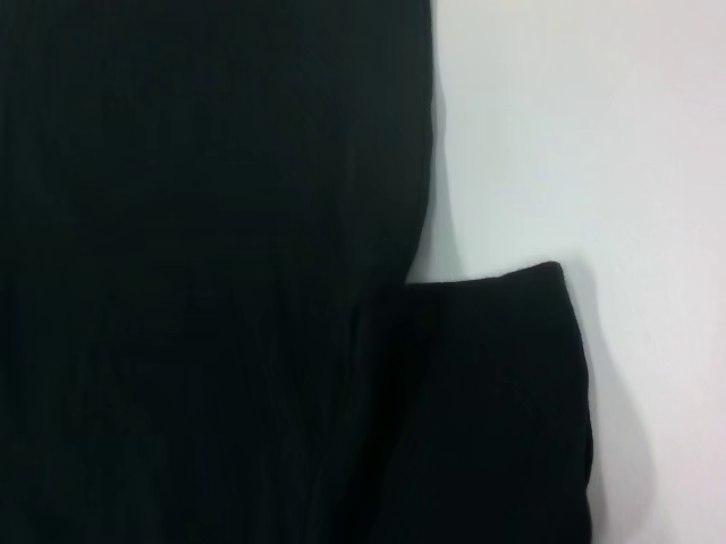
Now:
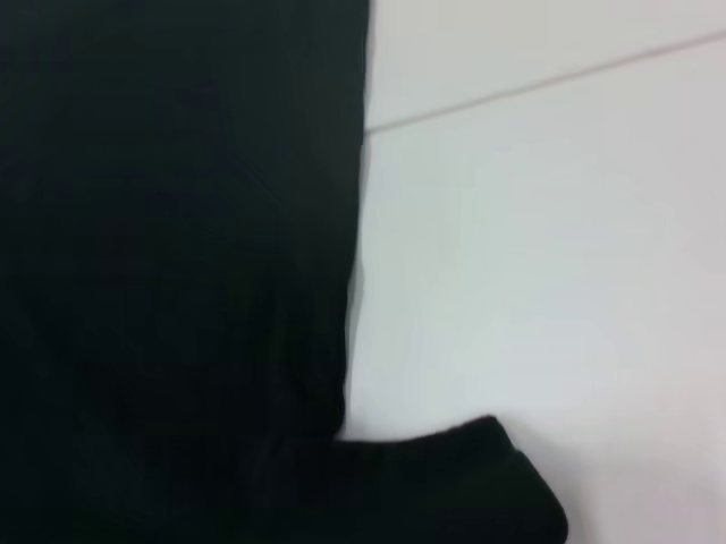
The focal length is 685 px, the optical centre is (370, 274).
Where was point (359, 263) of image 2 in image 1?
[445, 76]
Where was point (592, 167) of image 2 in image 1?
out of view
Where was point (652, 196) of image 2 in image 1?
out of view
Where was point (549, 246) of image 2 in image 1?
[692, 17]
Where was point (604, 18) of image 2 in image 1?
out of view
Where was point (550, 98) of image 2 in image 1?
out of view
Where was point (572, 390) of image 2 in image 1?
out of view
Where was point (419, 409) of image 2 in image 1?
[545, 234]
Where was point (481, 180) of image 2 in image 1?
out of view
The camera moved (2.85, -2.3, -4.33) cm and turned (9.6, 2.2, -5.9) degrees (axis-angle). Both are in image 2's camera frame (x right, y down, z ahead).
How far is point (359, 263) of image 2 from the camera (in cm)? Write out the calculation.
In image 1: (445, 76)
Lens distortion: small
Without the rotation = (445, 76) rotated by (-9.6, -2.2, 5.9) degrees = (430, 203)
Parallax in x = 430 - 359 = 71 px
Pixels from centre = 430 - 370 = 60 px
Depth = (focal length × move right - pixels from centre × move ahead) / parallax = (685 × 2.85 - 60 × (-4.33)) / 71 = (1952.25 - (-259.8)) / 71 = 2212.05 / 71 = 31.2 cm
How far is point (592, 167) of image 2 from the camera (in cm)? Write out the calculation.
In image 1: out of view, so can't triangulate
Depth by eye ≈ 29.8 cm
